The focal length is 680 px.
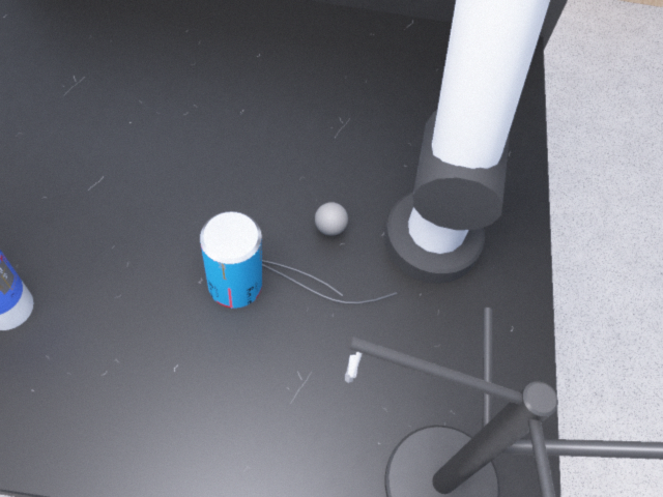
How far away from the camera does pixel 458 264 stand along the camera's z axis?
32.95 inches

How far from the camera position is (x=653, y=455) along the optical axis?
0.535 m

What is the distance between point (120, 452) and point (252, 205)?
34.7cm

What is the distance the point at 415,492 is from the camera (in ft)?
2.357

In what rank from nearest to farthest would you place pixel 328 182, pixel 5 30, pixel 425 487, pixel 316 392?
pixel 425 487 → pixel 316 392 → pixel 328 182 → pixel 5 30

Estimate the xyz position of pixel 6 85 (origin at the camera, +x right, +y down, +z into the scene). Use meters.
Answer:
(-0.463, -0.233, 0.963)

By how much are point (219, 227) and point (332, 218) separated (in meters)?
0.169

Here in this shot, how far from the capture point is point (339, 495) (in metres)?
0.724

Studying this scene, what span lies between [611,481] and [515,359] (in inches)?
39.07

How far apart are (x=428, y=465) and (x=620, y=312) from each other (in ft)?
4.232

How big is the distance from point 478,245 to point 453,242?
0.046 m

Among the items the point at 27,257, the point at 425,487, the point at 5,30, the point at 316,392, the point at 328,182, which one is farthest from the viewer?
the point at 5,30

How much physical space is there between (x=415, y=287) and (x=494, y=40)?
14.87 inches

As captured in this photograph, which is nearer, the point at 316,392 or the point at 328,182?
the point at 316,392

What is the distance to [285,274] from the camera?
2.774 feet

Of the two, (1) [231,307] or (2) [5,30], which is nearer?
(1) [231,307]

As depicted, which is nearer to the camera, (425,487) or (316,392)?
(425,487)

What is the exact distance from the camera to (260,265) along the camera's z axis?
0.774 m

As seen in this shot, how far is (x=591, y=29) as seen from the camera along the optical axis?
238.1 cm

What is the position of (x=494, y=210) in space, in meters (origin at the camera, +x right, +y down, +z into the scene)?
(0.173, -0.040, 0.717)

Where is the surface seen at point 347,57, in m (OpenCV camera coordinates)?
(0.025, -0.296, 1.045)

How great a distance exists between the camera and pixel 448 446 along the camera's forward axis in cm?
74.5

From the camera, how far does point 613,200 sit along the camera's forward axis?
201.6 cm
